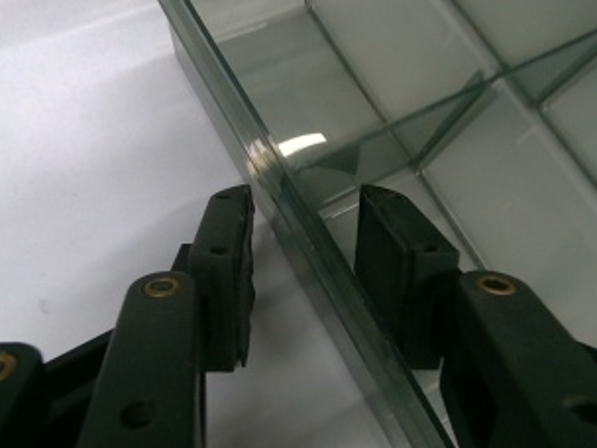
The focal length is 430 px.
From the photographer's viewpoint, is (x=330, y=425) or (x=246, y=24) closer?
(x=330, y=425)

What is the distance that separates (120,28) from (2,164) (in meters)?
0.054

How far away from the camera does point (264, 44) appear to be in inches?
5.19

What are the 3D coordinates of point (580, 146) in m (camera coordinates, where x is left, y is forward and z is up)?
(-0.083, 0.129, 0.023)

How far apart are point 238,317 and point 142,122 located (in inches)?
2.89

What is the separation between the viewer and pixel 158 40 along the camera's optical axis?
5.02 inches

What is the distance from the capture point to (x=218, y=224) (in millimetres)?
78

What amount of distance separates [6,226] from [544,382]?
0.117 m

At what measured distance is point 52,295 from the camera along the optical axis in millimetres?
101

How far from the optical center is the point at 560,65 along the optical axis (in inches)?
4.22

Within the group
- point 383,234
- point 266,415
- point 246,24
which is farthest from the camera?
point 246,24

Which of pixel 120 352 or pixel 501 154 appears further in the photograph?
pixel 501 154

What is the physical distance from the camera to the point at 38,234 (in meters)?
0.104

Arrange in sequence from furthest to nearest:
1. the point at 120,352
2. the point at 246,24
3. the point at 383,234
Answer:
1. the point at 246,24
2. the point at 383,234
3. the point at 120,352

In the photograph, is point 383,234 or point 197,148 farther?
point 197,148

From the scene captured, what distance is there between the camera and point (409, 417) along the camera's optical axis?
63 mm

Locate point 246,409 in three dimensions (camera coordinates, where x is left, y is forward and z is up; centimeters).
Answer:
(1.2, 10.0, -4.4)

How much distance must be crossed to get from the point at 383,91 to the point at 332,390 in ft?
0.282

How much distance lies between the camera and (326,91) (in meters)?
0.130

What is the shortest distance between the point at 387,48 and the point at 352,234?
55 mm

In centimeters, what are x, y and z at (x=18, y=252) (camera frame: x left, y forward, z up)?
(7.0, 10.2, -0.7)

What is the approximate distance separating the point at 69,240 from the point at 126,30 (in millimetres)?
67

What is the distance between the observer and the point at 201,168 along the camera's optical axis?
0.383 ft
